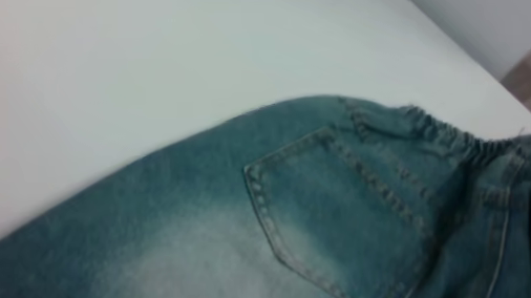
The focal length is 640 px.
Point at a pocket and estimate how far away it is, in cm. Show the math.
Location: (344, 219)
Endpoints: (260, 160), (427, 268)
Span in pixels = √((427 - 260)² + (268 - 160)²) = 199 px
Real span ≈ 12.4 cm
Depth = focal length × real span / span in pixels = 640 × 12.4 / 199 = 39.9 cm
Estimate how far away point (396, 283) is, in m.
0.374
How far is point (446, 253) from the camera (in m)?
0.414
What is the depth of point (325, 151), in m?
0.422
